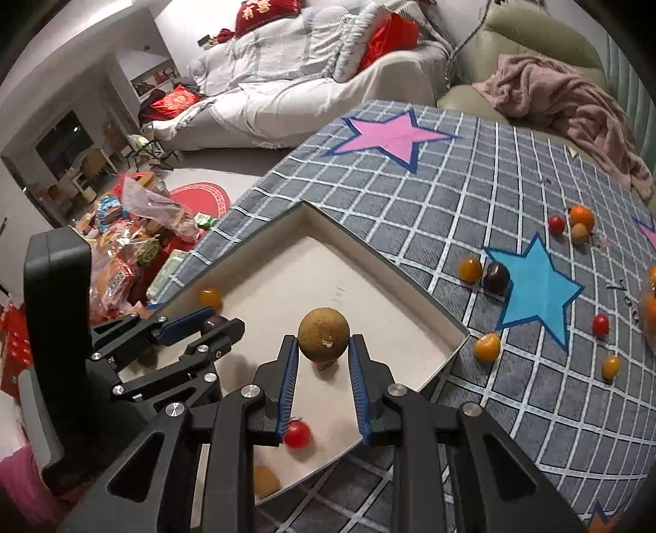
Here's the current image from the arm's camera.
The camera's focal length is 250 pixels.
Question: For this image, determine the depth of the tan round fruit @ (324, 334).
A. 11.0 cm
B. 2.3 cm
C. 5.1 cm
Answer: A

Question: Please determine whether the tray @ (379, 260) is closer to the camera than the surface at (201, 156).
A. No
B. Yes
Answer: B

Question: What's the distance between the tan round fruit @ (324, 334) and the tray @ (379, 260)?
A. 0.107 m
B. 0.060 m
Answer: A

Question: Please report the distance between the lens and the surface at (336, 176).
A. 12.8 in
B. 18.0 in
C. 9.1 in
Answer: A

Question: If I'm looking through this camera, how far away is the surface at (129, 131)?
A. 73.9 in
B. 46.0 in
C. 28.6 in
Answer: A

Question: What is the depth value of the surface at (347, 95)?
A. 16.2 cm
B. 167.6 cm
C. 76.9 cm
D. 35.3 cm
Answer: C

